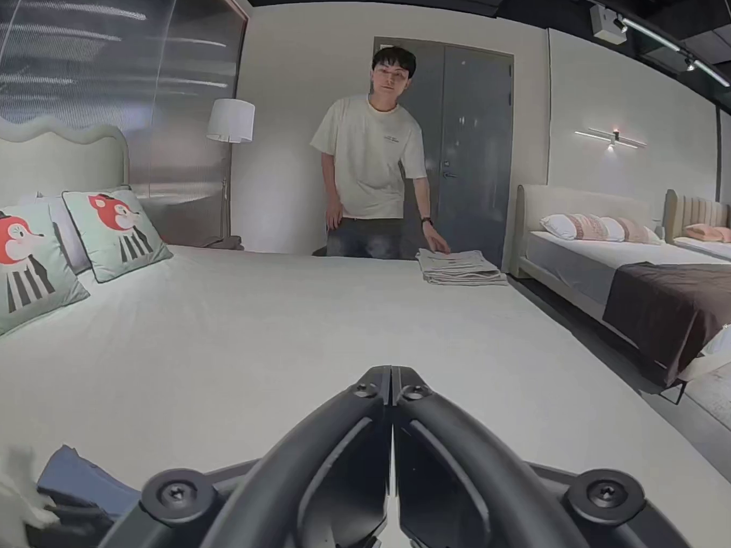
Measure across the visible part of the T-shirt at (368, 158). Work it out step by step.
Real size ≈ 61.7 cm
Opposite edges: (361, 95), (375, 218)
Size in the image = √((375 - 361)² + (218 - 95)²) = 124 px
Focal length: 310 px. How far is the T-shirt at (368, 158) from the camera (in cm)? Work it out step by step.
Depth = focal length · real size / size in the image = 310 · 61.7 / 124 = 154.2 cm
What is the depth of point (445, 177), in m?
2.881
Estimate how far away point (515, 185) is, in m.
2.939
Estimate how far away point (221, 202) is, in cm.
254.2
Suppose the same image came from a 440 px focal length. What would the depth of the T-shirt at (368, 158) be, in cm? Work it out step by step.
Depth = focal length · real size / size in the image = 440 · 61.7 / 124 = 218.9 cm
